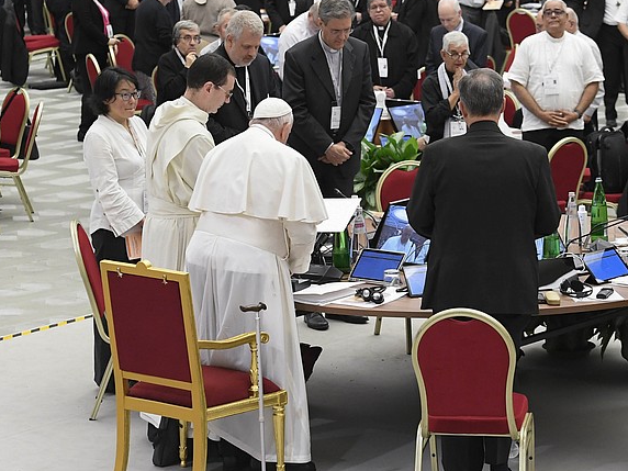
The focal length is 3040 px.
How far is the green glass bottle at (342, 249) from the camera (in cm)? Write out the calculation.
Opposite edges: (344, 229), (344, 274)
Physical span ≈ 18.5 cm
Span in the image = 274 - 229 = 45 px
Distance from the camera = focal length × physical span / span in the image = 3040 × 18.5 / 45 = 1249.8 cm
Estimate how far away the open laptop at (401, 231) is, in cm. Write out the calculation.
Opposite edges: (404, 204), (404, 263)
Physical span ≈ 24.9 cm
Span in the image = 263 - 204 = 59 px
Distance from the camera = focal length × physical span / span in the image = 3040 × 24.9 / 59 = 1283.0 cm
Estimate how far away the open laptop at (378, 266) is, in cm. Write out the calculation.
Opposite edges: (354, 263), (400, 267)
Physical span ≈ 18.8 cm
Span in the image = √((400 - 354)² + (267 - 263)²) = 46 px
Distance from the camera = focal length × physical span / span in the image = 3040 × 18.8 / 46 = 1242.4 cm
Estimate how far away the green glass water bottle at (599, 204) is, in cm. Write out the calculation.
Opposite edges: (598, 177), (600, 239)
Physical span ≈ 27.1 cm
Span in the image = √((600 - 598)² + (239 - 177)²) = 62 px
Distance from the camera = focal length × physical span / span in the image = 3040 × 27.1 / 62 = 1328.8 cm
